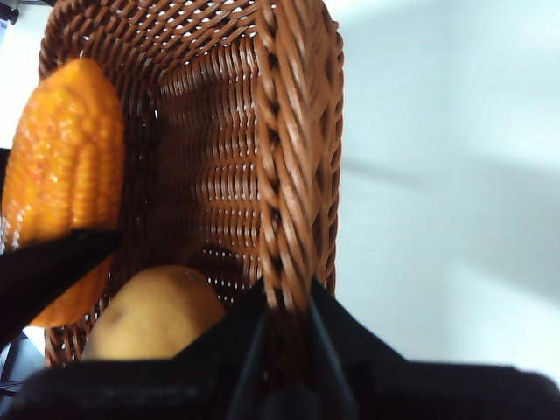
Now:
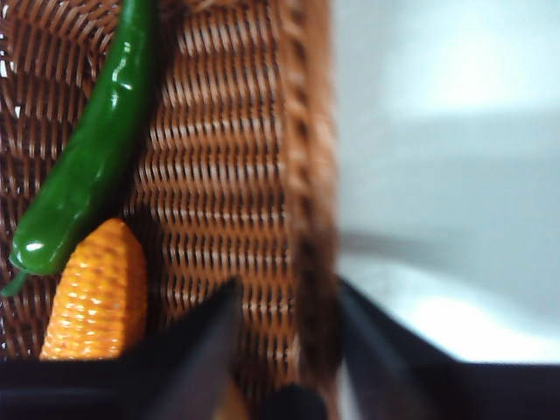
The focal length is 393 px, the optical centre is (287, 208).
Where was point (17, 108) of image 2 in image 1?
hidden
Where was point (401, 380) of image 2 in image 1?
on the gripper
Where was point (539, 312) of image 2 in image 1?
out of view
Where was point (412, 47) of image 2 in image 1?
out of view
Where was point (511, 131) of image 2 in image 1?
out of view
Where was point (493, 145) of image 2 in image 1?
out of view
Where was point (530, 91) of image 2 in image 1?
out of view
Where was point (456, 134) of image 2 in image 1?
out of view
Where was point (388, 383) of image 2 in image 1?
on the gripper
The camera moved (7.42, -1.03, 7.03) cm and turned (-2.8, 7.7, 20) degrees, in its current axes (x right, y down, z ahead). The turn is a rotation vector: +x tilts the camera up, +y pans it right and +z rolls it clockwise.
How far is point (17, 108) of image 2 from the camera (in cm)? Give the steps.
Match in image 1: hidden, so can't triangulate
Depth ≈ 20.8 cm
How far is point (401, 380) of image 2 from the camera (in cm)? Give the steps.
Match in image 1: it moves with the camera, so can't triangulate
Depth ≈ 7.5 cm
